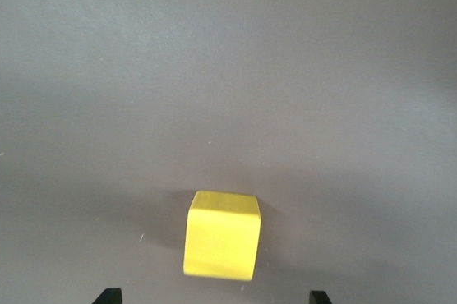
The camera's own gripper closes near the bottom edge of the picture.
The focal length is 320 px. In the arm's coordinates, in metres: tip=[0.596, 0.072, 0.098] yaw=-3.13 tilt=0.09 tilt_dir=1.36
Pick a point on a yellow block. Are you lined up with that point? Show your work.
Yellow block: pixel (223, 223)
Going straight down, the gripper lands at: (224, 251)
Error right in the picture ≈ 0.000 m
Error up in the picture ≈ 0.021 m
Picture right, in the arm's axes = (cos(yaw), sin(yaw)) = (cos(-3.13), sin(-3.13)) = (-1.000, -0.012)
Picture up, in the arm's axes = (-sin(yaw), cos(yaw)) = (0.012, -1.000)
Move = error right × picture right + error up × picture up = 0.000 × (-1.000, -0.012) + 0.021 × (0.012, -1.000) = (0.000, -0.021) m
New position = tip + move = (0.596, 0.072) + (0.000, -0.021) = (0.596, 0.051) m
Distance to move = √(0.000² + (-0.021)²) = 0.021 m
Lined up (within 0.02 m)? 0.021 ≥ 0.02, so no
